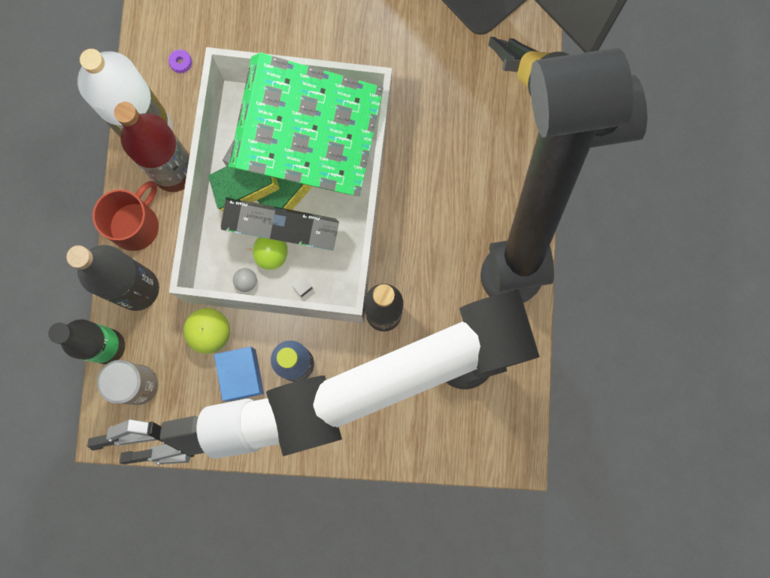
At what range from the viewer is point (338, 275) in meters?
1.555

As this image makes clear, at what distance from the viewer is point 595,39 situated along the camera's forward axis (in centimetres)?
145.2

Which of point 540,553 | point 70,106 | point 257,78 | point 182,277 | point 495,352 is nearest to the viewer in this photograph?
point 495,352

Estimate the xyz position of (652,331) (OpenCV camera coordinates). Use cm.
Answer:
(66.5, 10.6, 230.6)

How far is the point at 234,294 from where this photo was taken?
1.432 m

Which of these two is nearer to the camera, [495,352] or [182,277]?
[495,352]

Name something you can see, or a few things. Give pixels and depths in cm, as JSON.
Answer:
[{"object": "sponge", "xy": [240, 185], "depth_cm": 147.0}, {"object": "can", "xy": [127, 383], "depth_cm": 141.0}]

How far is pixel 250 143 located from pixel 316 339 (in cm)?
35.2

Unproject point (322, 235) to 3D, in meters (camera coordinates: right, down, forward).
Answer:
(-0.099, -0.085, 1.473)

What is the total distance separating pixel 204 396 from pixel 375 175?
459mm

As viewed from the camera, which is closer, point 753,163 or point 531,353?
point 531,353

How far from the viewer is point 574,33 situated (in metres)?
1.495

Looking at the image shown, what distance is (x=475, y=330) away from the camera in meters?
1.028

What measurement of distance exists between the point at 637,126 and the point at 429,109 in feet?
1.905

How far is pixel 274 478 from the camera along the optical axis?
2255 mm

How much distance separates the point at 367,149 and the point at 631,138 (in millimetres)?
479

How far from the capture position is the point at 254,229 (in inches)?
57.11

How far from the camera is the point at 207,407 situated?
112.8 centimetres
